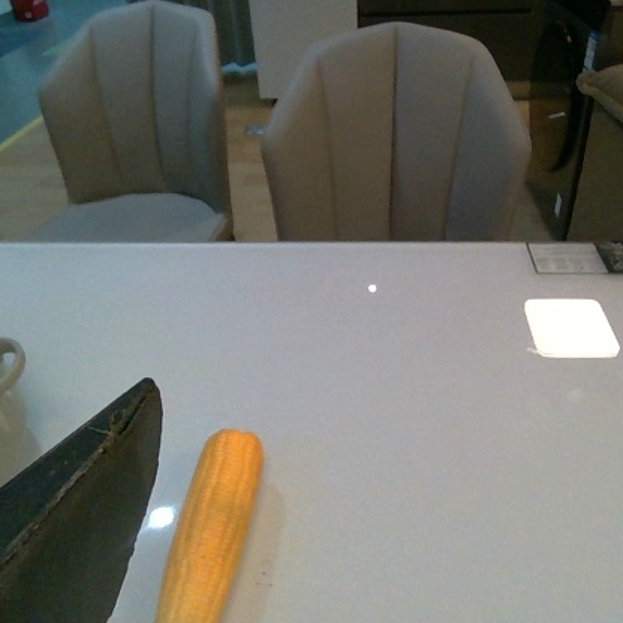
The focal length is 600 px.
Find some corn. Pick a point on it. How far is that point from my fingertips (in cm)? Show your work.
Where the fingertips would meet: pixel (403, 404), depth ≈ 10.0 cm
Corn: pixel (210, 527), depth ≈ 40.1 cm
Forward = object depth - fingertip depth = 40.1 - 10.0 = 30.1 cm
Right of the fingertips ≈ -10.7 cm
Down from the fingertips ≈ 15.2 cm
Total distance = √(forward² + right² + down²) = √(30.1² + (-10.7)² + 15.2²) = 35.4 cm
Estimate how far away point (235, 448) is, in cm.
45.3
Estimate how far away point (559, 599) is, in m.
0.416
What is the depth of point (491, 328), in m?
0.680
